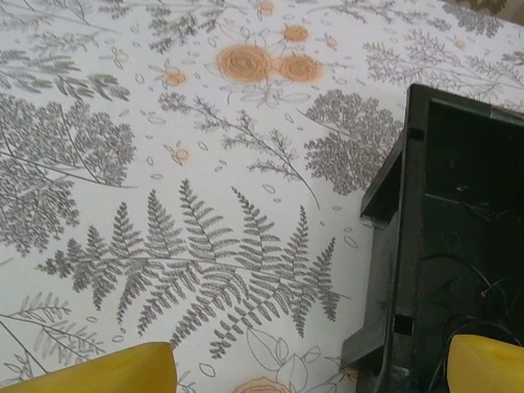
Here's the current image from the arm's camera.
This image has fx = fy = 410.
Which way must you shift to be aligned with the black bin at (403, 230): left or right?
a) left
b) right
b

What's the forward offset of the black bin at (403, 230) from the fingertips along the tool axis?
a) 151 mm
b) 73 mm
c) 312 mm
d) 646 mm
b

